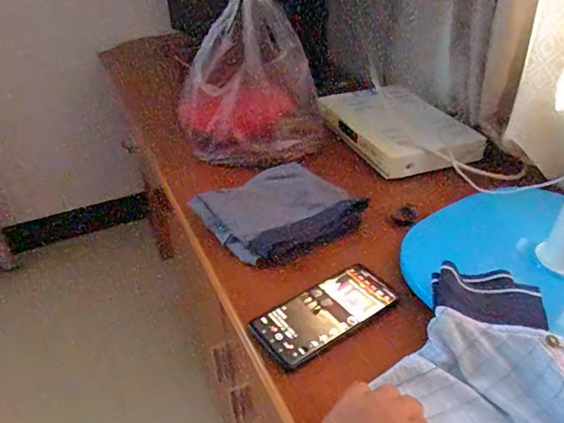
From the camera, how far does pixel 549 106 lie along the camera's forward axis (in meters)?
0.600

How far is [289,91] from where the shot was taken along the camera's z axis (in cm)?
73.5

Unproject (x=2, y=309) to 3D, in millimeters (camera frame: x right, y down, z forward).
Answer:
(-770, 270, 1272)

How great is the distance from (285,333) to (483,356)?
7.39 inches

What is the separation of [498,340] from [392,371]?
10.2 cm

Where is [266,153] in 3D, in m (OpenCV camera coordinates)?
(-0.026, -0.098, 0.778)

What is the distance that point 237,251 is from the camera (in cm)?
58.8

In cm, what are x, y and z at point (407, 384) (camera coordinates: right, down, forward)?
(11.5, 15.7, 42.1)

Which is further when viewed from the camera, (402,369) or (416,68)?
(416,68)

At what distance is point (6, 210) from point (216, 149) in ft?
2.542

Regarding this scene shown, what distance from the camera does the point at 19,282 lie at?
4.412 ft

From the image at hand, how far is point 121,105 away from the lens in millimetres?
671

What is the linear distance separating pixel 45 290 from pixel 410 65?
123.8cm

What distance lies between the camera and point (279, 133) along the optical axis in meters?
0.766

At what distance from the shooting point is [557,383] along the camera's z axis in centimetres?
39.0

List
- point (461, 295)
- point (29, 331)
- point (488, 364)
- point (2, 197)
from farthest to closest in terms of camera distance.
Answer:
point (29, 331), point (2, 197), point (461, 295), point (488, 364)

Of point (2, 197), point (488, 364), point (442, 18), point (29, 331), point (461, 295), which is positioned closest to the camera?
point (488, 364)

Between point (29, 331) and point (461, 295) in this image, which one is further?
point (29, 331)

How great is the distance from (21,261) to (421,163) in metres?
1.201

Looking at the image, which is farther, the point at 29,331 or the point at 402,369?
the point at 29,331

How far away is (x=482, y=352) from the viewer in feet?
1.386

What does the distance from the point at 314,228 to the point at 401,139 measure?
25.6cm

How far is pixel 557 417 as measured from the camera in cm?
38.1
